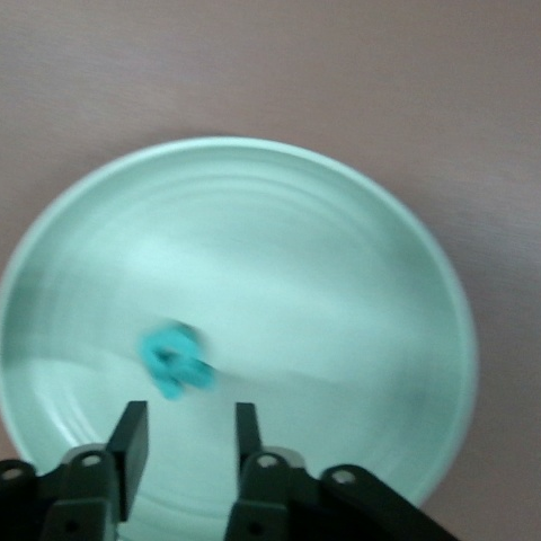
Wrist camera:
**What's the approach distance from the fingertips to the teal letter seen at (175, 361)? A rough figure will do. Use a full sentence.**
The teal letter seen at (175, 361) lies ahead of the gripper tips, along the gripper axis, by 0.04 m.

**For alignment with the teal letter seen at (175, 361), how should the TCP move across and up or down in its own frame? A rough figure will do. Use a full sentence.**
The alignment correction needed for the teal letter seen at (175, 361) in the gripper frame is 0.01 m left and 0.02 m up.

